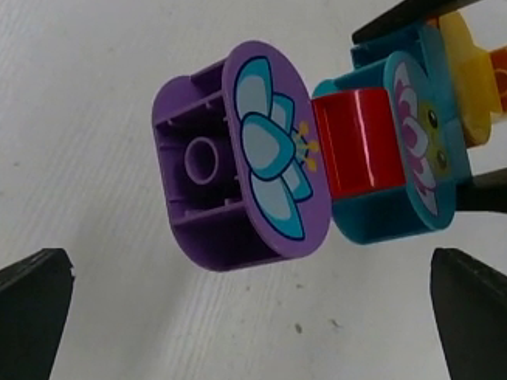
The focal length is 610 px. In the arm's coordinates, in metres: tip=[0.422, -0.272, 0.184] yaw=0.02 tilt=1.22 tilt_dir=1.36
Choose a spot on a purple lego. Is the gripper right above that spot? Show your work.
Purple lego: at (236, 124)
Spot straight below the gripper: (206, 271)
Gap right in the picture ≈ -0.002 m
Gap up in the picture ≈ 0.036 m
Picture right, in the arm's axes = (cos(yaw), sin(yaw)) = (cos(0.02), sin(0.02)) = (1.000, 0.020)
Picture up, in the arm's axes = (-sin(yaw), cos(yaw)) = (-0.020, 1.000)
Move = gap right · picture right + gap up · picture up = -0.002 · (1.000, 0.020) + 0.036 · (-0.020, 1.000) = (-0.003, 0.036) m
New position = tip + move = (0.422, -0.272) + (-0.003, 0.036) = (0.419, -0.236) m
Distance to move = √((-0.003)² + 0.036²) = 0.036 m
Lined up (within 0.02 m)? 0.036 ≥ 0.02, so no
